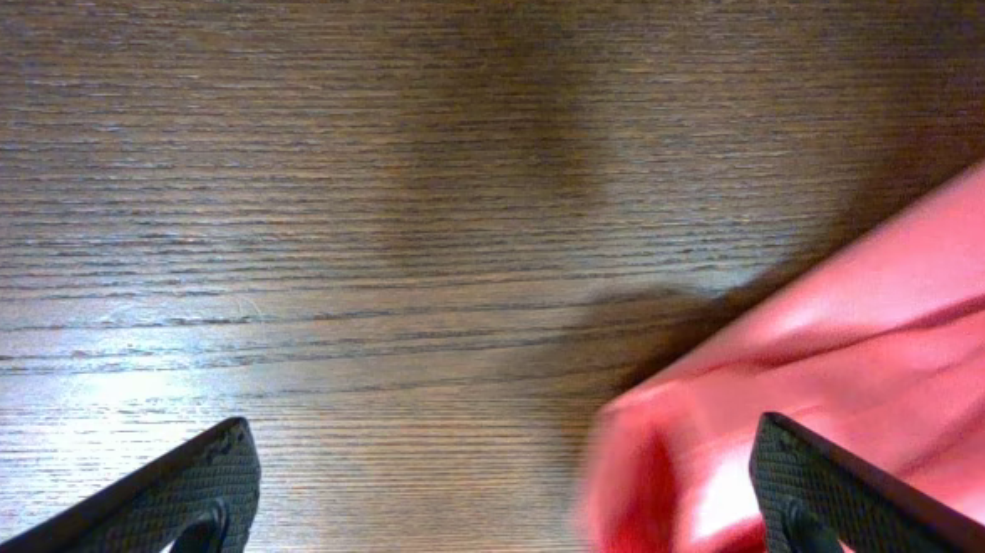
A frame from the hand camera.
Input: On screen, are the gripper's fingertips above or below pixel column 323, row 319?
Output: Below.
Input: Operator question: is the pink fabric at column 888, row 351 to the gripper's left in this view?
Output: No.
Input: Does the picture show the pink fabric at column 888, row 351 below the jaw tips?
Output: No.
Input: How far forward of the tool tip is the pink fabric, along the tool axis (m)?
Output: 0.041 m.
